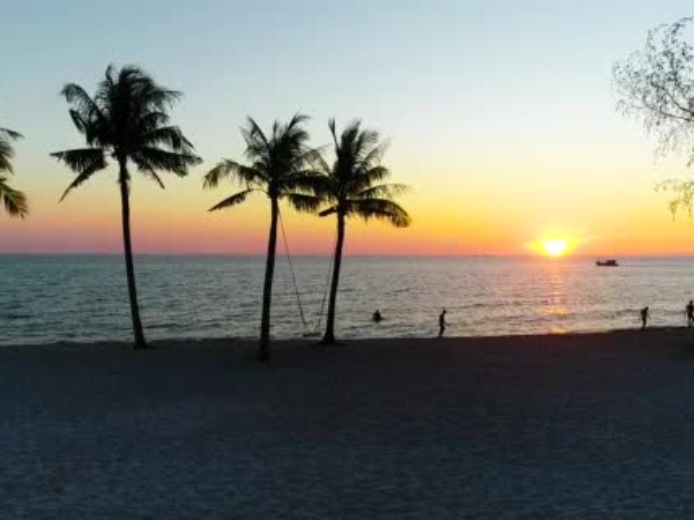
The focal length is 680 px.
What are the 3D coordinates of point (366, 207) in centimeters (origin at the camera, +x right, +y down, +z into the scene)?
(83, -222, 2867)

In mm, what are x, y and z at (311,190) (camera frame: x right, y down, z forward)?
(-1340, -2616, 25895)

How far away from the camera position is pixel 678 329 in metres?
32.8

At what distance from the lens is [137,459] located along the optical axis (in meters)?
11.9

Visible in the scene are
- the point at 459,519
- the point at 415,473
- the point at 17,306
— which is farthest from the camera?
the point at 17,306

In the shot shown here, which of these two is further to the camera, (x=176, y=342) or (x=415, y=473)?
(x=176, y=342)

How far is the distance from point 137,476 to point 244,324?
151ft

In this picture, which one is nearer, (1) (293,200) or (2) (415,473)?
(2) (415,473)

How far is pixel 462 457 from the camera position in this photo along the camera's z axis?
11.4 metres

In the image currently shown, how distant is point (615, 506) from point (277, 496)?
458 centimetres

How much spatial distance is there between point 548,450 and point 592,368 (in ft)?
35.4

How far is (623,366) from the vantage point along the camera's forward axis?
854 inches

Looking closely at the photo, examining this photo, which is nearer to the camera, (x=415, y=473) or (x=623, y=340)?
(x=415, y=473)

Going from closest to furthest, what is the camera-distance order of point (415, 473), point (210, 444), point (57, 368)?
point (415, 473), point (210, 444), point (57, 368)

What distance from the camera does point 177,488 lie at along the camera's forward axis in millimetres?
10127

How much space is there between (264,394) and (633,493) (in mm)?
10942

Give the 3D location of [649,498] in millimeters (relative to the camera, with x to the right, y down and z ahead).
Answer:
(4133, 3255, 9120)

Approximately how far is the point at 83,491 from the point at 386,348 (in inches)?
779

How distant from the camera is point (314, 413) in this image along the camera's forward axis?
15.5 m

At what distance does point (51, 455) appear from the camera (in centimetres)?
1222

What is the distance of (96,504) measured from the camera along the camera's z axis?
9461 millimetres

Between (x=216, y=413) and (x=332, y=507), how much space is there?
24.2 feet

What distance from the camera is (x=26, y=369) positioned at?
23.9 meters
